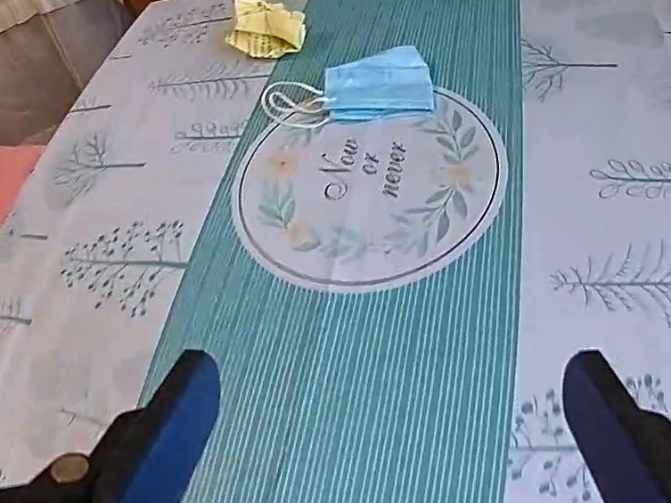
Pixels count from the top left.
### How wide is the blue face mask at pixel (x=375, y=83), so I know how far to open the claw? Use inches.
The width of the blue face mask at pixel (x=375, y=83) is 1.9 in.

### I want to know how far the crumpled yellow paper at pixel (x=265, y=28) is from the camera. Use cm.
From the lens, the crumpled yellow paper at pixel (x=265, y=28) is about 48.2 cm away.

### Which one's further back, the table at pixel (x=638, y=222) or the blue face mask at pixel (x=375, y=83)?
When the table at pixel (x=638, y=222) and the blue face mask at pixel (x=375, y=83) are compared by camera distance, the farther is the blue face mask.

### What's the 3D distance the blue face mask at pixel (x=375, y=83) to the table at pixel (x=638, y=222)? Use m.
The direct distance between the blue face mask at pixel (x=375, y=83) and the table at pixel (x=638, y=222) works out to 0.226 m.

